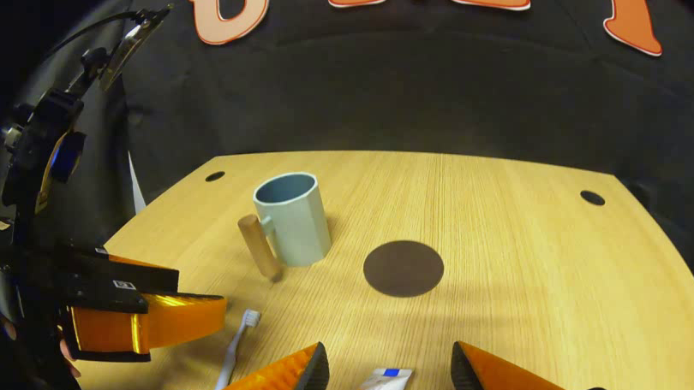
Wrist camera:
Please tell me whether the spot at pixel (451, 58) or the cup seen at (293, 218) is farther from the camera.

the spot at pixel (451, 58)

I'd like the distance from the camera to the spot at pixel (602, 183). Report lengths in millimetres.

roughly 394 millimetres

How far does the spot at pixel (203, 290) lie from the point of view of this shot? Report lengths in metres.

roughly 0.313 metres

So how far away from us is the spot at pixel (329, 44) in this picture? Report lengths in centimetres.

roughly 48.3 centimetres

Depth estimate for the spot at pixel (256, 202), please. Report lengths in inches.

roughly 11.4 inches

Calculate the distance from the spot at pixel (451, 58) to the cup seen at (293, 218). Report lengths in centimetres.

roughly 42.1 centimetres

